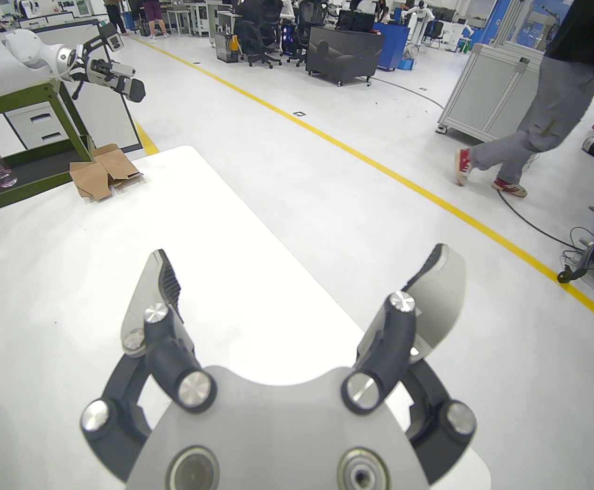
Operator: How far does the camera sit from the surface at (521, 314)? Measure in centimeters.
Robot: 115 centimeters
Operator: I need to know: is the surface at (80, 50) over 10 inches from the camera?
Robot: yes
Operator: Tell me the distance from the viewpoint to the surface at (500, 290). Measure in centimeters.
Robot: 124 centimeters
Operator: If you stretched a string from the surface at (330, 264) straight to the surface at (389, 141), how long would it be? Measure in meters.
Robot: 1.68 meters
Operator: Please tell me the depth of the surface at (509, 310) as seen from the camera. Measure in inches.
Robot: 46 inches
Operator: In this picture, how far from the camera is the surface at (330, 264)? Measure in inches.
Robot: 48 inches
